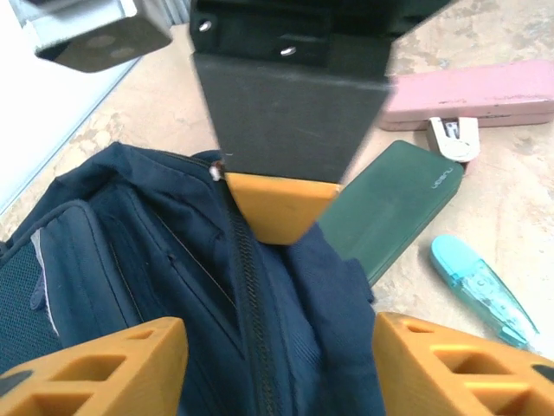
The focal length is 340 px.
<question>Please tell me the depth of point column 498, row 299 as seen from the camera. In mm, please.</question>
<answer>Approximately 224 mm.</answer>
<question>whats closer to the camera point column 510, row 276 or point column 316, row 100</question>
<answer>Point column 316, row 100.</answer>
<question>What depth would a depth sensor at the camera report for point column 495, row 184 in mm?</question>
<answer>Approximately 291 mm.</answer>
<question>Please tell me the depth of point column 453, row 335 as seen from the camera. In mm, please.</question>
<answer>Approximately 75 mm.</answer>
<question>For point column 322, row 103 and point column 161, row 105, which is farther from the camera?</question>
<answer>Point column 161, row 105.</answer>
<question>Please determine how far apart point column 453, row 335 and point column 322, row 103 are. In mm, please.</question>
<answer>Approximately 67 mm.</answer>
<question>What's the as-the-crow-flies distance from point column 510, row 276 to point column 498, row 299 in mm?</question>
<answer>Approximately 30 mm.</answer>
